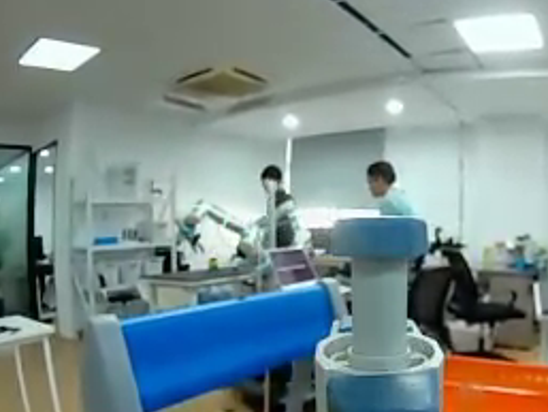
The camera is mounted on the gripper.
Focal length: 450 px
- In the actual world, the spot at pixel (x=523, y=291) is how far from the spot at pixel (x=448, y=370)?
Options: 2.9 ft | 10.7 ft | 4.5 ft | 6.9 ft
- 10.7 ft
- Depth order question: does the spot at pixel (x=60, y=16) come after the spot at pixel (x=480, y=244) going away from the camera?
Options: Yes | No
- No
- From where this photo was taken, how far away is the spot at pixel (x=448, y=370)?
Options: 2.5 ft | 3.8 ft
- 2.5 ft
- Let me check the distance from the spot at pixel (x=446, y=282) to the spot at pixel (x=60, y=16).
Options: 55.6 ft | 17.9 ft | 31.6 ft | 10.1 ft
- 10.1 ft
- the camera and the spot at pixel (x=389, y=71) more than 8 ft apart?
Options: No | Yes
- Yes
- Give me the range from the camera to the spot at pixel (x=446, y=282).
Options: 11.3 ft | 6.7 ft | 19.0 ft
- 6.7 ft
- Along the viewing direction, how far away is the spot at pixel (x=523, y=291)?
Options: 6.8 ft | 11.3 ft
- 11.3 ft
